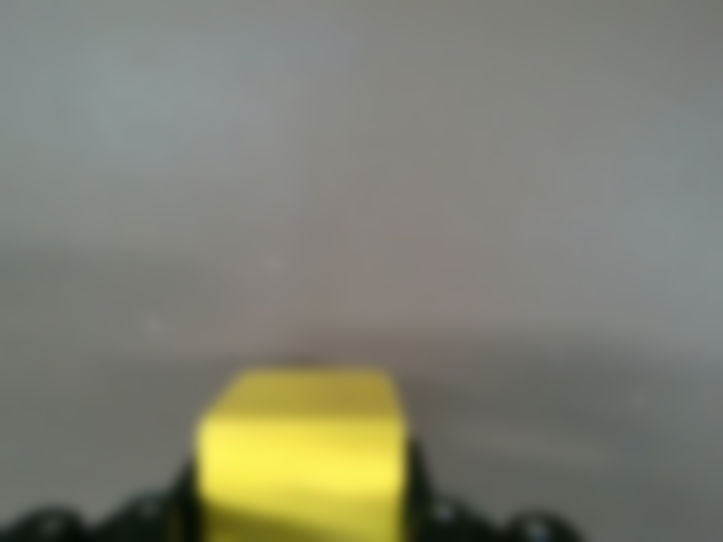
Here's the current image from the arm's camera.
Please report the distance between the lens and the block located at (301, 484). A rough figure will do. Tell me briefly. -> Approximately 118 mm.
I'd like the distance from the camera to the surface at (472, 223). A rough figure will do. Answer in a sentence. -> It's about 189 mm away.
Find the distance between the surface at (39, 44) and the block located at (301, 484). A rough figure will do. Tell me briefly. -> Roughly 184 mm in a straight line.
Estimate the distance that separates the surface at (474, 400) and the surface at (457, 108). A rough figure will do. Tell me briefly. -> Roughly 110 mm in a straight line.
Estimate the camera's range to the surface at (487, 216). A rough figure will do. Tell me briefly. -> 189 mm.
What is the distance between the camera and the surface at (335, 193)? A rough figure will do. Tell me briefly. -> Approximately 188 mm.
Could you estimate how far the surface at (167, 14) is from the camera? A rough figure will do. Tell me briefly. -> 184 mm, roughly.
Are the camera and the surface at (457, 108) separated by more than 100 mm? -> yes
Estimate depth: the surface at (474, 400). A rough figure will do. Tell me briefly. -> Approximately 194 mm.
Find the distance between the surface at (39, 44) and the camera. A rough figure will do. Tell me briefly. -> Looks like 185 mm.
